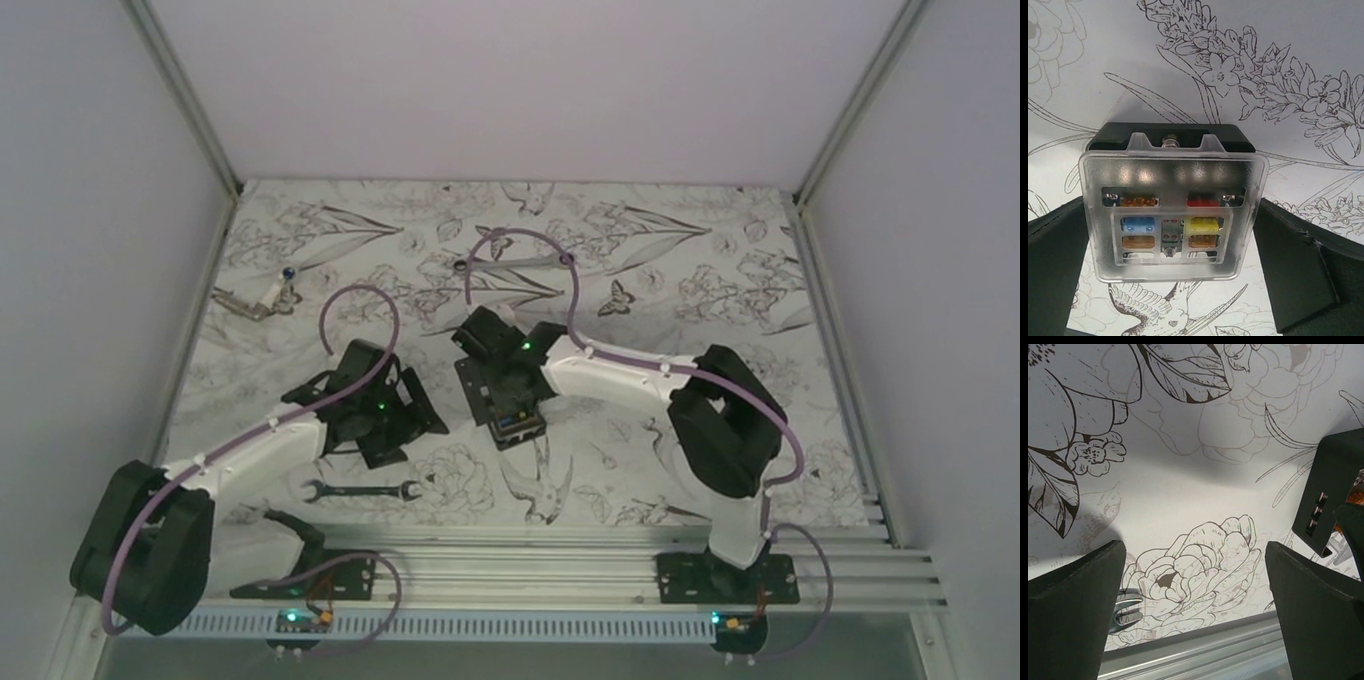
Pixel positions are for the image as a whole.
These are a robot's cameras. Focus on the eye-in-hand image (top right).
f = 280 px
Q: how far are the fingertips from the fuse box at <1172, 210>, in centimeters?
1.2
